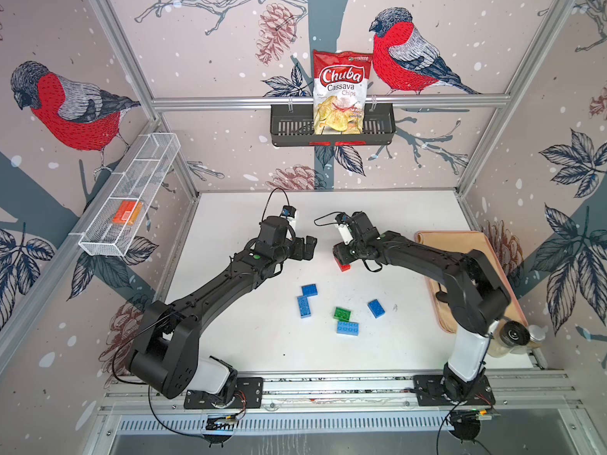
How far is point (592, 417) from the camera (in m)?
0.712
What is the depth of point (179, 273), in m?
0.980
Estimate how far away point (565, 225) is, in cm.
76.8
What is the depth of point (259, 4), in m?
0.770
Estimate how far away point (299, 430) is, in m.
0.698
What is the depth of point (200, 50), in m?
0.846
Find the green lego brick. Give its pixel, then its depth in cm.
(342, 314), 87.5 cm
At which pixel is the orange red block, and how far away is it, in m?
(127, 213), 0.724 m
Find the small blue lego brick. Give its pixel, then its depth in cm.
(310, 290), 91.5 cm
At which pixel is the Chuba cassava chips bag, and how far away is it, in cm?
(340, 77), 86.6 cm
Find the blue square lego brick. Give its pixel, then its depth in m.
(374, 306), 0.885 m
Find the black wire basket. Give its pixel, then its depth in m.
(289, 125), 0.963 m
